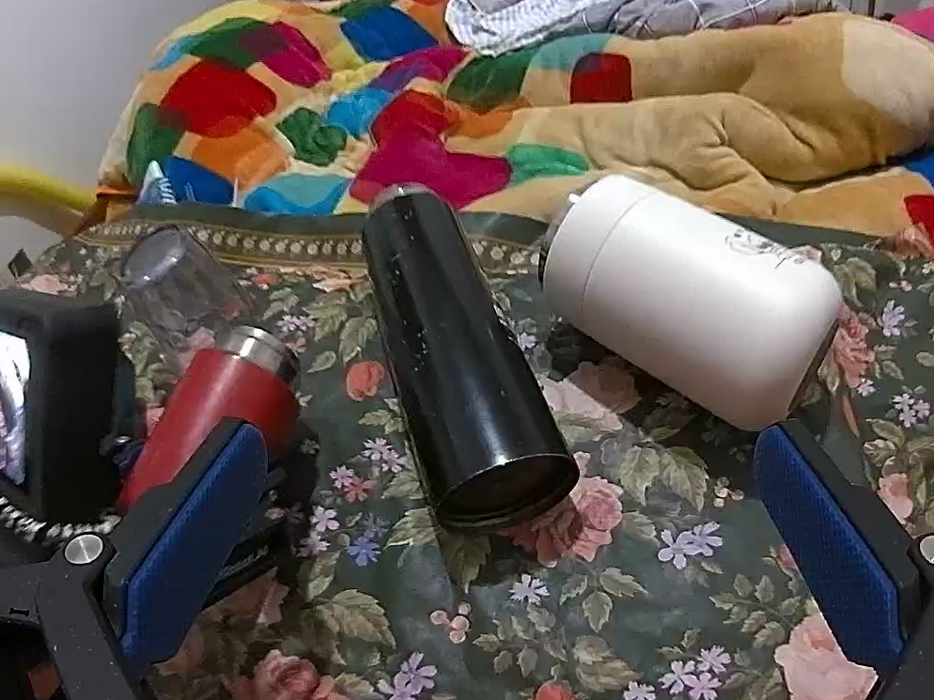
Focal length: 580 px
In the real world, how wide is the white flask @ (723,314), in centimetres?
7.7 cm
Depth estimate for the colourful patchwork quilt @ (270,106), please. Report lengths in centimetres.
72.7 cm
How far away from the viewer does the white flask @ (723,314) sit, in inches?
8.7 in
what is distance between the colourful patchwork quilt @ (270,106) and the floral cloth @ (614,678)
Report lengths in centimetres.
75.4 cm
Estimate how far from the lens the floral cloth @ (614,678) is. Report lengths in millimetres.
182 mm
